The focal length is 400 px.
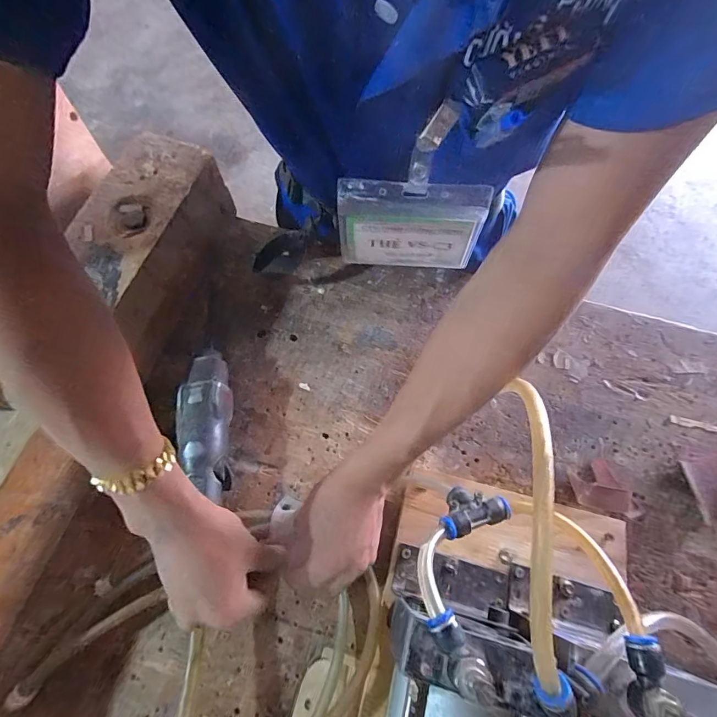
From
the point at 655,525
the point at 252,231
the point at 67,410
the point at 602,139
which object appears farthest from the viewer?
the point at 252,231

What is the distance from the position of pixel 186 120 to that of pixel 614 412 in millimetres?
2057

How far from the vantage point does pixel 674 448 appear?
43.4 cm

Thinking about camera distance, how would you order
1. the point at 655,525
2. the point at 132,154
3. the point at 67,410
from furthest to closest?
the point at 132,154 → the point at 655,525 → the point at 67,410

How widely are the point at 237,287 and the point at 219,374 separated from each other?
136 millimetres

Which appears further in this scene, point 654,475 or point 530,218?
point 654,475

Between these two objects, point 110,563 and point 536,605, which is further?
point 110,563

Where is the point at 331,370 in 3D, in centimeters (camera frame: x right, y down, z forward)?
(-3.1, 1.4, 46.8)

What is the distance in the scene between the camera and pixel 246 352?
0.48 meters

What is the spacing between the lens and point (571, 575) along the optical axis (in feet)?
1.18

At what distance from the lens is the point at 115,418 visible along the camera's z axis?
10.15 inches

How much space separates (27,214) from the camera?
0.21 metres

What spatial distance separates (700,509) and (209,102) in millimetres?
2279

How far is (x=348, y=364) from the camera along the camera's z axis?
18.56 inches

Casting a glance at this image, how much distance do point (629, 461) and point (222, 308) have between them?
1.614 feet

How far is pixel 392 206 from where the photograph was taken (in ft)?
0.89

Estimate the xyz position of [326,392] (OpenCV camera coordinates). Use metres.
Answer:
(-0.036, 0.039, 0.456)

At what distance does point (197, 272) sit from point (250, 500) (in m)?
0.28

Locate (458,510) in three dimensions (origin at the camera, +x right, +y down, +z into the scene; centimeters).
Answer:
(7.8, 11.8, 31.0)

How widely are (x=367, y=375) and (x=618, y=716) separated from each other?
0.33 metres

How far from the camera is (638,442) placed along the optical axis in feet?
1.43

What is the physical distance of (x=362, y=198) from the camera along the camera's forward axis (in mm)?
271

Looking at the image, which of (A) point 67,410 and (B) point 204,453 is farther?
(B) point 204,453
